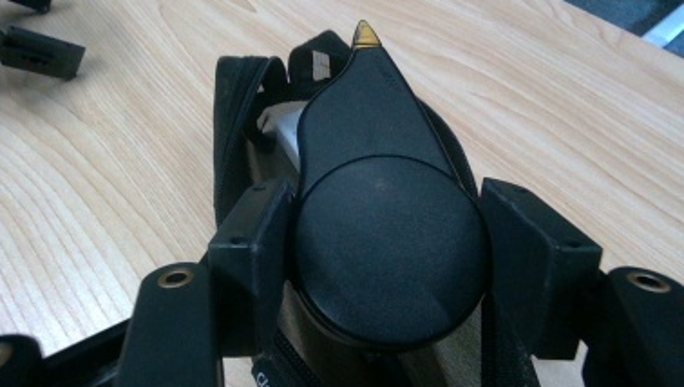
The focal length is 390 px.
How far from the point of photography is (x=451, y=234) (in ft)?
0.29

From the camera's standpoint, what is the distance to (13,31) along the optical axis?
221mm

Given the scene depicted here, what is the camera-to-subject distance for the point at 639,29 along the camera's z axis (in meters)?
1.28

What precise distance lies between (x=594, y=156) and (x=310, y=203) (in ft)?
0.69

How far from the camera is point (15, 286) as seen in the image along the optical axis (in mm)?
185

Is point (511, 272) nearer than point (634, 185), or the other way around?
point (511, 272)

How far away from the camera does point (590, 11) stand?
1.33 meters

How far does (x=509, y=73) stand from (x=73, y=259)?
283 mm

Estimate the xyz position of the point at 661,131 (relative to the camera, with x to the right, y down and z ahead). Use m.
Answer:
(0.199, -0.039, 0.242)

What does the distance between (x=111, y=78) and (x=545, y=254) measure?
284 millimetres

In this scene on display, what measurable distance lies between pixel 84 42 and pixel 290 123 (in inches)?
7.34

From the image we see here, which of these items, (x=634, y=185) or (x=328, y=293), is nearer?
(x=328, y=293)

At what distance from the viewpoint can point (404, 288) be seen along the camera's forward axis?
0.09 m

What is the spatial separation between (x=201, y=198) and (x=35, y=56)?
0.455 ft

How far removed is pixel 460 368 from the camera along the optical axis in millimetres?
168

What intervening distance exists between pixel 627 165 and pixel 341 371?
7.89 inches

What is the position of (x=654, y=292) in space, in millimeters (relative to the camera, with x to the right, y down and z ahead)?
(51, 16, 63)

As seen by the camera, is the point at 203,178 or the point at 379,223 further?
the point at 203,178

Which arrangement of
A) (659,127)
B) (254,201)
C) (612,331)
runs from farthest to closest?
(659,127) > (254,201) > (612,331)

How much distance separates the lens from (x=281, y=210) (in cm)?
8.8

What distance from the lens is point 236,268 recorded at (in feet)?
0.23

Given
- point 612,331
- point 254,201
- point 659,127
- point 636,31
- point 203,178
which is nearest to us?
point 612,331

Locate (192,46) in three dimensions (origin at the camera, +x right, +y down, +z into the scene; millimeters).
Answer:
(-107, -105, 280)
